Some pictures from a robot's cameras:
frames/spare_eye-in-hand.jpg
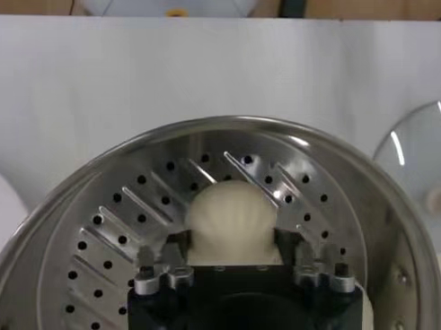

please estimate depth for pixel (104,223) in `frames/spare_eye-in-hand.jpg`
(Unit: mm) 227 millimetres.
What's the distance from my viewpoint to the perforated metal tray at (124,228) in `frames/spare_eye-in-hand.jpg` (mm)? 230 millimetres.
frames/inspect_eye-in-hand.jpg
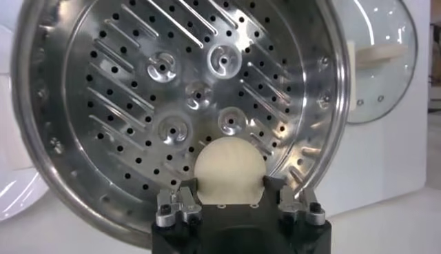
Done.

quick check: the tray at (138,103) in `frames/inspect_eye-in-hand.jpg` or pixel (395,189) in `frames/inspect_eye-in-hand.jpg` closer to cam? The tray at (138,103) in `frames/inspect_eye-in-hand.jpg`.
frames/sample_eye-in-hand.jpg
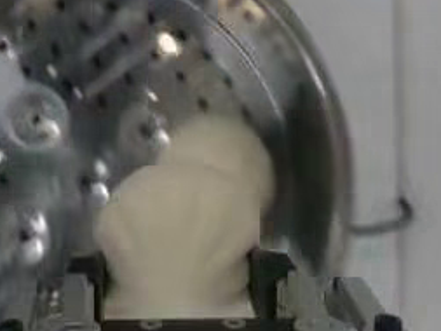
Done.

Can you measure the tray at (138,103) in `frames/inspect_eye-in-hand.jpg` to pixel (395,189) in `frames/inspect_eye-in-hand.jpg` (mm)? 628 millimetres.
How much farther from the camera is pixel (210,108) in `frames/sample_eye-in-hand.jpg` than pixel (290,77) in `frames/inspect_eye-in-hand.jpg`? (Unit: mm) 97 millimetres.
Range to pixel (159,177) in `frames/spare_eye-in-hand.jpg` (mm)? 230 millimetres.
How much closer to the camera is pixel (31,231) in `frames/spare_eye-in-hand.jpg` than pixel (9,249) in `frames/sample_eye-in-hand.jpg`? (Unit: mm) 191 millimetres.
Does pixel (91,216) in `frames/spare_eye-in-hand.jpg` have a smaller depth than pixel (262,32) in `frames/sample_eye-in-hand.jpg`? Yes.
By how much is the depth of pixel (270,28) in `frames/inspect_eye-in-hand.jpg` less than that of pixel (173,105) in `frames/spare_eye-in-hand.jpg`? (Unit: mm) 97 millimetres.
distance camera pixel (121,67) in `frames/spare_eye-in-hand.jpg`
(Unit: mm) 358 millimetres.
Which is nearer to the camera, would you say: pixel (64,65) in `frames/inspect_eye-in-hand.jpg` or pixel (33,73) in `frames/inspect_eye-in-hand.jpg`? Pixel (33,73) in `frames/inspect_eye-in-hand.jpg`.
